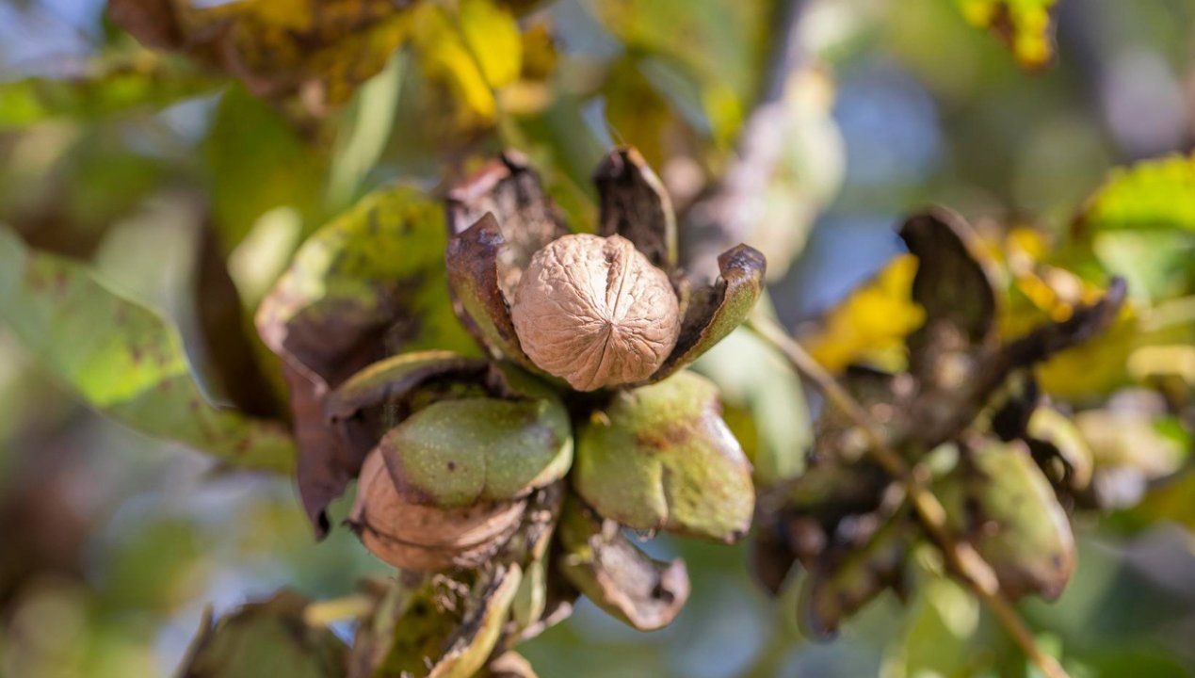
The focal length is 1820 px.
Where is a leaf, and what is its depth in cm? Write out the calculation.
Pixel: (356, 318)
Endpoints: (303, 505), (407, 189)
Span in pixels = sqrt((407 - 303)**2 + (505 - 189)**2) = 333 px
True span ~ 7.9 cm
Distance from the camera = focal length * true span / span in pixels = 1820 * 7.9 / 333 = 43.2 cm
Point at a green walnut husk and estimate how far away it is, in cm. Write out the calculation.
Pixel: (666, 463)
Endpoints: (587, 422), (751, 506)
Span in pixels = sqrt((751 - 587)**2 + (506 - 422)**2) = 184 px
True span ~ 3.9 cm
Distance from the camera = focal length * true span / span in pixels = 1820 * 3.9 / 184 = 38.6 cm
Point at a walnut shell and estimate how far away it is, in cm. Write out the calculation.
Pixel: (427, 526)
Endpoints: (352, 509), (506, 540)
Span in pixels = sqrt((506 - 352)**2 + (540 - 509)**2) = 157 px
True span ~ 3.3 cm
Distance from the camera = focal length * true span / span in pixels = 1820 * 3.3 / 157 = 38.3 cm
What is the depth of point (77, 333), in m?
0.44
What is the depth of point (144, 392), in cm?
43.9
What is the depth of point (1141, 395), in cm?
52.9
